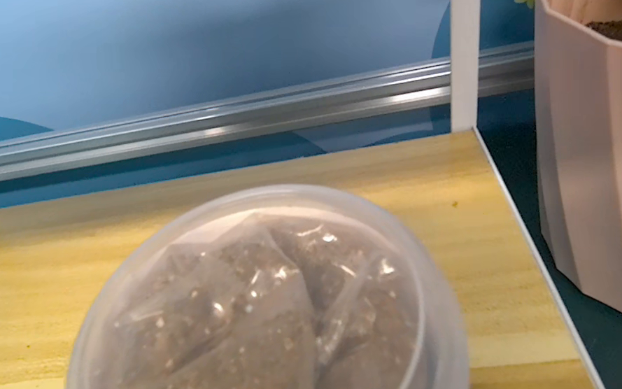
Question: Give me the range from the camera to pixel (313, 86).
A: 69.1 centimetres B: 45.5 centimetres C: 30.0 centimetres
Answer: B

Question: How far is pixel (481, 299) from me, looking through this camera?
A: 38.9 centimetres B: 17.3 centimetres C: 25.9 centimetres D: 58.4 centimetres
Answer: B

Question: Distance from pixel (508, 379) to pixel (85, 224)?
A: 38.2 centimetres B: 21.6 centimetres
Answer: B

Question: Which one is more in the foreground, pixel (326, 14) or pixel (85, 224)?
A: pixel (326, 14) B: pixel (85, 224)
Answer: B

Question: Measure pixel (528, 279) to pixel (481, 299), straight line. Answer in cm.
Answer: 1.8 centimetres.

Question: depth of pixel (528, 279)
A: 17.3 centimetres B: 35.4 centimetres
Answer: A

